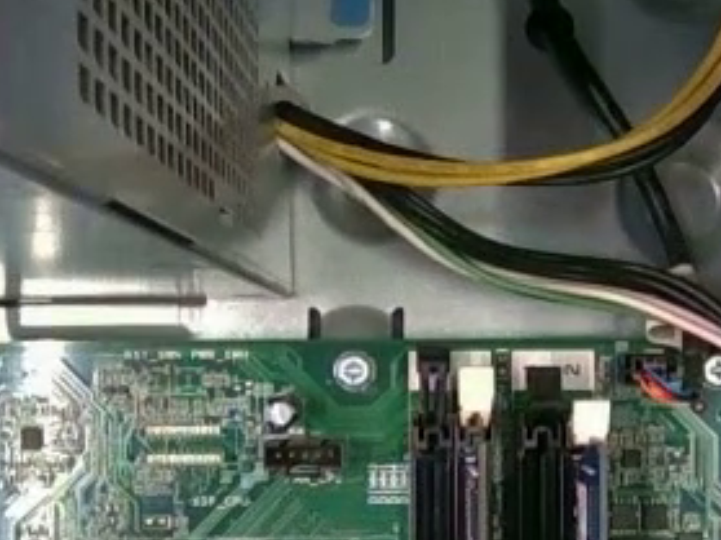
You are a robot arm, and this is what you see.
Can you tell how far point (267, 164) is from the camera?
18.9cm

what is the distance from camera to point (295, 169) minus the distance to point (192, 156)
9.0cm

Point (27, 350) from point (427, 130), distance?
9.3cm

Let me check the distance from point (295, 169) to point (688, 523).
10.8cm

